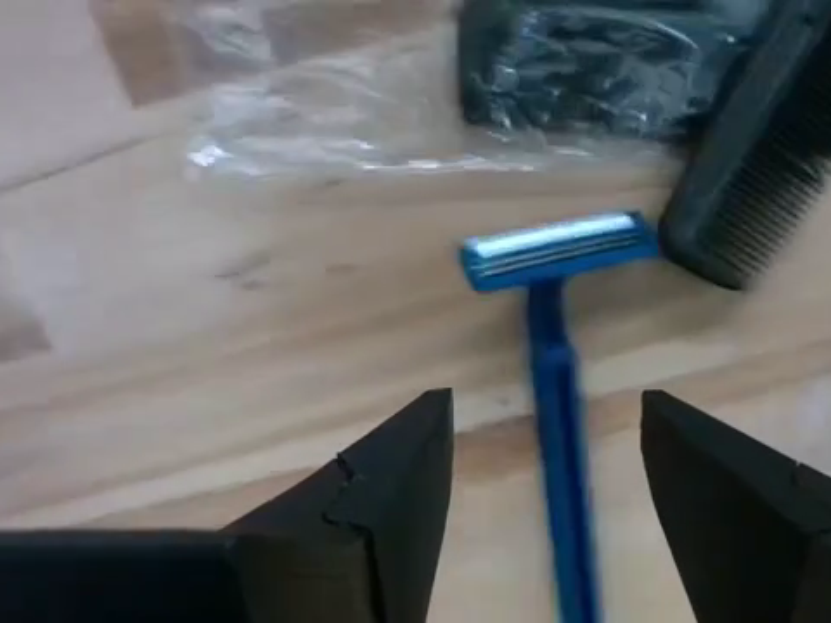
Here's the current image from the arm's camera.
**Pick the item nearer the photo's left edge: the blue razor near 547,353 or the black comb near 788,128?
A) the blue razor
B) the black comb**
A

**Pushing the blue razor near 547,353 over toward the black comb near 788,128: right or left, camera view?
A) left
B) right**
B

